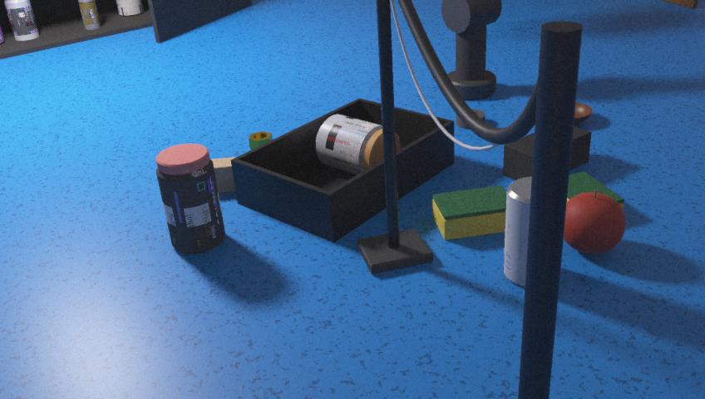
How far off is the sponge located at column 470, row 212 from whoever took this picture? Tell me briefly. 95.8 centimeters or so.
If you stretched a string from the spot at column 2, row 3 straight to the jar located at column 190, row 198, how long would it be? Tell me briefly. Somewhere around 152.3 centimeters.
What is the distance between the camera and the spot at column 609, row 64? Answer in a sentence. That's 155.9 centimeters.
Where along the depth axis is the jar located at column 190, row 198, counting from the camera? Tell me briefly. 93.7 centimeters, roughly.
